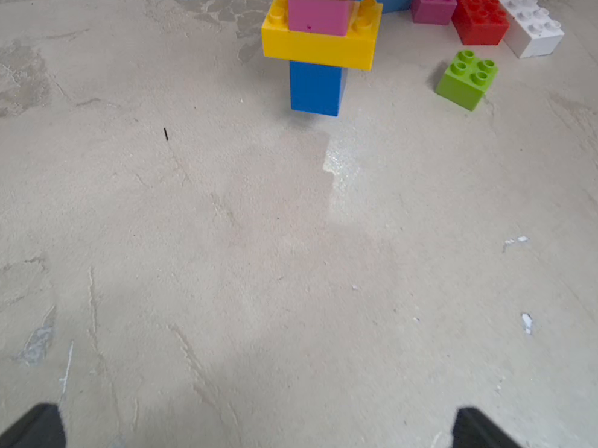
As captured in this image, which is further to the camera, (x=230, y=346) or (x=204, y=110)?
(x=204, y=110)

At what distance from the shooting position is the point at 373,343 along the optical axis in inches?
8.70

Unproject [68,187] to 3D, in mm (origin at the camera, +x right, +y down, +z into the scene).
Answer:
(-145, -22, 242)

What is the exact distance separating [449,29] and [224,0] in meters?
0.20

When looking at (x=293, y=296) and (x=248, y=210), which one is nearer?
(x=293, y=296)

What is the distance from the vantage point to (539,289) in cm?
24.9

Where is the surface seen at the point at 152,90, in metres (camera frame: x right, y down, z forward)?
(-0.109, -0.093, 0.287)

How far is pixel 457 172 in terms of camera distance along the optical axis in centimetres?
28.3

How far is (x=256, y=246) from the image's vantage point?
23.8 cm

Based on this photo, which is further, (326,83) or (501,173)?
(501,173)

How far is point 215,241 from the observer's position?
0.776ft

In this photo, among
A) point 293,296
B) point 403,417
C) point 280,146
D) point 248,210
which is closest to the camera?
point 403,417

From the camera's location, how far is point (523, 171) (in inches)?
11.45

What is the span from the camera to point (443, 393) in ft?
0.70

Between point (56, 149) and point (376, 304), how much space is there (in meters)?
0.22

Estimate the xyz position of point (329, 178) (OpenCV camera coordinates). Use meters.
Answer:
(0.019, -0.029, 0.268)

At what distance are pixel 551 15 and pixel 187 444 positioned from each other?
1.441ft

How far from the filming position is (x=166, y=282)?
222 millimetres

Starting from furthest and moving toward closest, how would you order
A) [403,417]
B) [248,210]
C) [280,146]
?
[280,146], [248,210], [403,417]

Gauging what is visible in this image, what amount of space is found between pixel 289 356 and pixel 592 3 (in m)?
0.43

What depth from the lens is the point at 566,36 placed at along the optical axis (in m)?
0.37

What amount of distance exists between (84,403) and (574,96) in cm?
38.9

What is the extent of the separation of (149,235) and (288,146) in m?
0.11
